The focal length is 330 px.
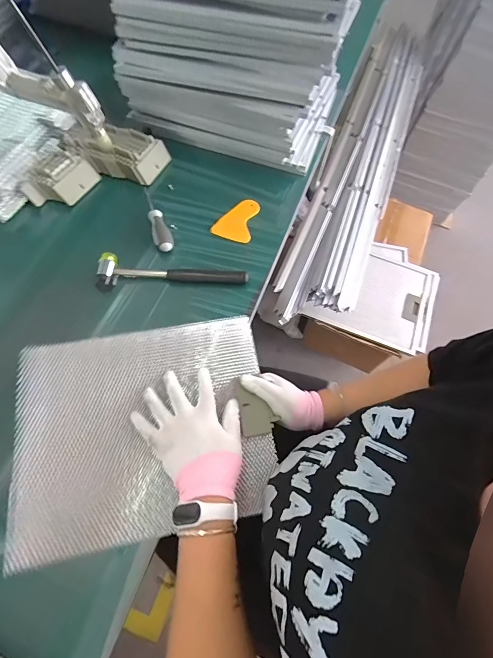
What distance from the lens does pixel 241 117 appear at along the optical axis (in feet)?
1.937

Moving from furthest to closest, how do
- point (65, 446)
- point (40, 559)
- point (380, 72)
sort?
point (380, 72) > point (65, 446) > point (40, 559)

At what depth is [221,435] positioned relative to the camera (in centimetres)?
42.5

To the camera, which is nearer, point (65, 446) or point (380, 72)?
point (65, 446)

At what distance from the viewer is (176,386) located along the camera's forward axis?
1.508 feet

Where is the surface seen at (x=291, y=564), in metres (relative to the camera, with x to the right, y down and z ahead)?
(0.036, 0.188, 0.263)

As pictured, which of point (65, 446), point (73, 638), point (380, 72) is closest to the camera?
point (65, 446)

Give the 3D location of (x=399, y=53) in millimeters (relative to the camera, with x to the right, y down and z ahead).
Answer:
(515, -930, 1114)

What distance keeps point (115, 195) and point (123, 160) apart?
84 mm

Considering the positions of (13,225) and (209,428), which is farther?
(13,225)

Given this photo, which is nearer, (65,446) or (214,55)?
(65,446)

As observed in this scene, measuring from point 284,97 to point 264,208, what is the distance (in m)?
0.236

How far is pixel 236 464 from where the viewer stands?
0.399 m

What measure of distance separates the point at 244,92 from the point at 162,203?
35.8 centimetres

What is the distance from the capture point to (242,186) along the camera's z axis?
0.732 m

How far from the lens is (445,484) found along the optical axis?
0.787 feet

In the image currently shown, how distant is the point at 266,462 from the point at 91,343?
305 millimetres

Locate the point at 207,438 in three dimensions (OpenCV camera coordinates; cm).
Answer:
(-5.1, 14.0, 42.4)

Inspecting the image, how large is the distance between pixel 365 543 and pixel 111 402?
14.32 inches

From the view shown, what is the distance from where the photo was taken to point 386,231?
118.8cm

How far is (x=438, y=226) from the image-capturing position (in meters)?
1.563

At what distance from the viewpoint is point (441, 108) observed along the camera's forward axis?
123.9 cm

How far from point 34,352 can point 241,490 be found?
1.141 feet
